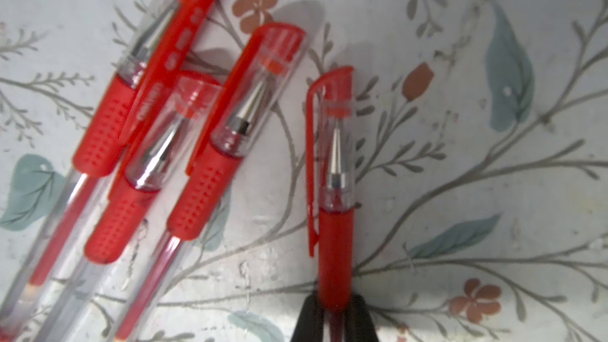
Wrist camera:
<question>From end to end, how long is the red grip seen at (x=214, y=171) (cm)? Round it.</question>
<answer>Approximately 3 cm</answer>
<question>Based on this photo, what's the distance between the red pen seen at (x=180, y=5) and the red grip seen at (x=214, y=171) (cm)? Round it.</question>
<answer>Approximately 4 cm</answer>
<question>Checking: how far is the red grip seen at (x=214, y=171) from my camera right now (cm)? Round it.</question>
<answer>Approximately 8 cm</answer>
